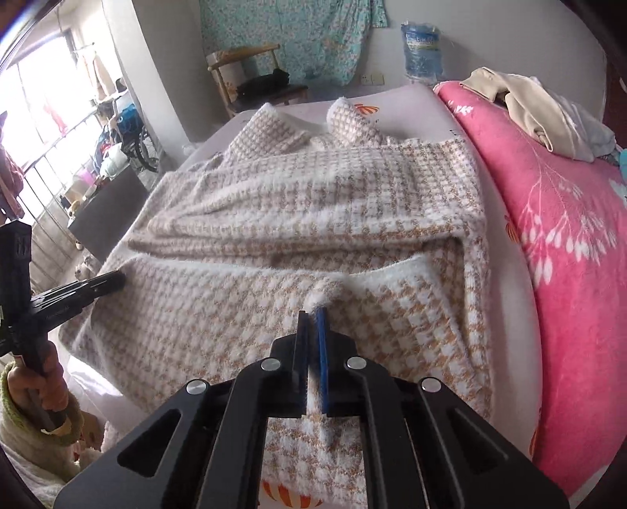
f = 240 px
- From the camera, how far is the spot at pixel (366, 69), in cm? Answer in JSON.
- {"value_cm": 129.3}
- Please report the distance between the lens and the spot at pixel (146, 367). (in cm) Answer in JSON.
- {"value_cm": 15.2}
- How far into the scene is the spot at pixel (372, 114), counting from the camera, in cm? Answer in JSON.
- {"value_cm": 43.2}
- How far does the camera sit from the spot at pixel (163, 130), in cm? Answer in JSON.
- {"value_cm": 129.7}
